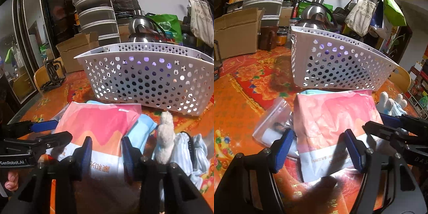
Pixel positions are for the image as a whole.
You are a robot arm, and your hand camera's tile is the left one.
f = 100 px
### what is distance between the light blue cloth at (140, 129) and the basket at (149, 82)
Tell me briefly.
Roughly 7.8 cm in a straight line.

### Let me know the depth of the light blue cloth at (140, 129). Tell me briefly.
Roughly 13.2 cm.

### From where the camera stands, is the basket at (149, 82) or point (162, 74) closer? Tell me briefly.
The nearer one is point (162, 74).

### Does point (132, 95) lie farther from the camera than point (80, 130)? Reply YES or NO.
YES

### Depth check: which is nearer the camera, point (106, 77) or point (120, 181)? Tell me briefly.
Point (120, 181).

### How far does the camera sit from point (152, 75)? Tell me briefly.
I'd estimate 14.1 cm.

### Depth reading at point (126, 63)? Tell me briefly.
About 14.6 cm.

